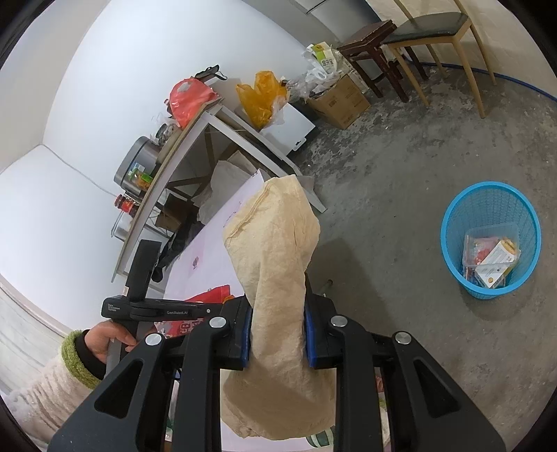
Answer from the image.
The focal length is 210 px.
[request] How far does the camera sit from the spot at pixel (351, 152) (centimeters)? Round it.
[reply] 108
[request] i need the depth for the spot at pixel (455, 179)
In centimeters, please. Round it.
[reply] 54
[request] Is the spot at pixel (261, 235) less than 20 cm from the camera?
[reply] yes
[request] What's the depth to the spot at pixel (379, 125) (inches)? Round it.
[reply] 39
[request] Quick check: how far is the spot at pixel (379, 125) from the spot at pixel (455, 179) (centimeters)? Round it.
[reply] 61
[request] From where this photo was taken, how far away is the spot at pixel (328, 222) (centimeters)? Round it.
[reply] 97
